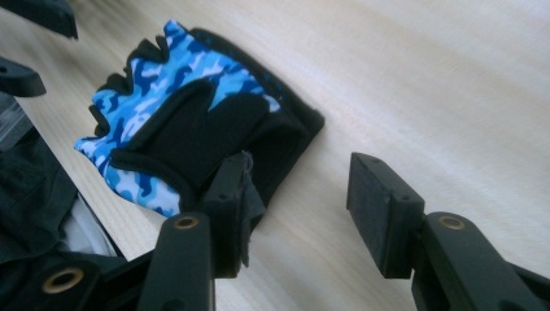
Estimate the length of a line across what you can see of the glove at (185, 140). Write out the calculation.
Actual size: about 8.5 cm
Edges: (133, 202), (246, 68)
Size in pixels = sqrt((246 - 133)^2 + (202 - 68)^2) = 175 px
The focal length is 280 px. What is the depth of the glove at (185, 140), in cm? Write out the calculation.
Depth = focal length * actual size / size in pixels = 280 * 8.5 / 175 = 13.6 cm
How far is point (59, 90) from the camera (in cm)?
19.7
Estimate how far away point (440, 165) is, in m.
0.126
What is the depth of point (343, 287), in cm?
12.4
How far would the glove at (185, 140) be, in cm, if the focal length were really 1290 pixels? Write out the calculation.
Depth = focal length * actual size / size in pixels = 1290 * 8.5 / 175 = 62.7 cm
